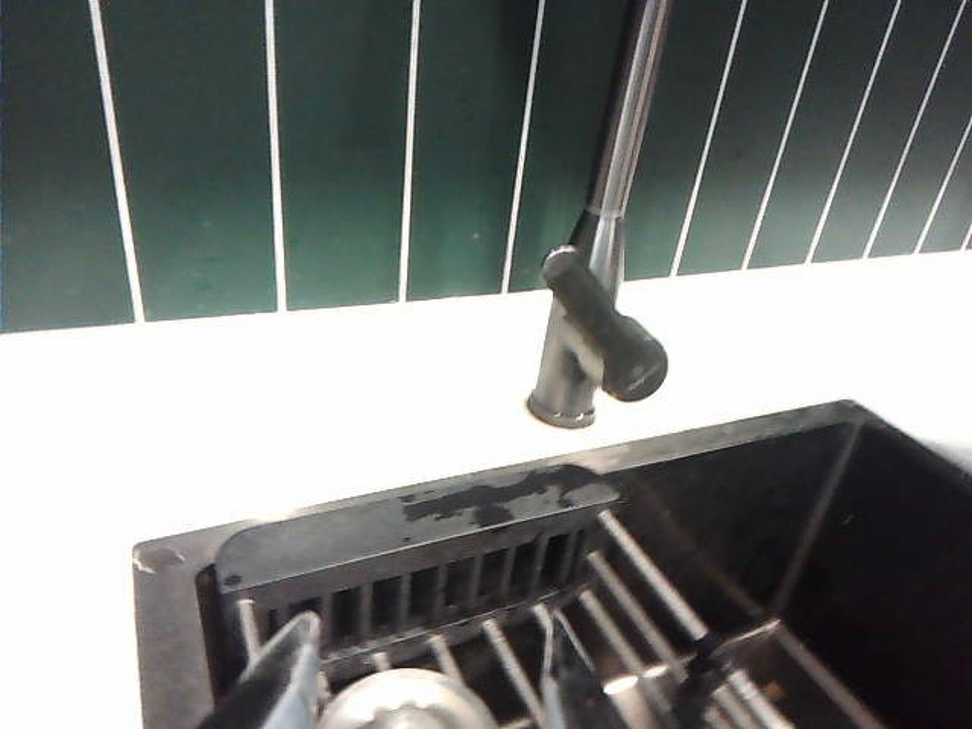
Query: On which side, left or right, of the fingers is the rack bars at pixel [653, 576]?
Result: right
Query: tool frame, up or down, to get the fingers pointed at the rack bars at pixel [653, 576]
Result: down
